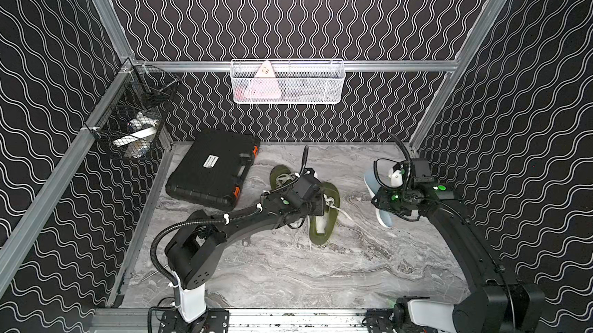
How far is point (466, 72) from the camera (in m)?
0.94
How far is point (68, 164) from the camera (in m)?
0.64
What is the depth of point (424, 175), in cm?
62.6
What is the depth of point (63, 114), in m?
0.66
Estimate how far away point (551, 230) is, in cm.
61.8
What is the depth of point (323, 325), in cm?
77.2
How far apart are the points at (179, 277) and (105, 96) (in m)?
0.65
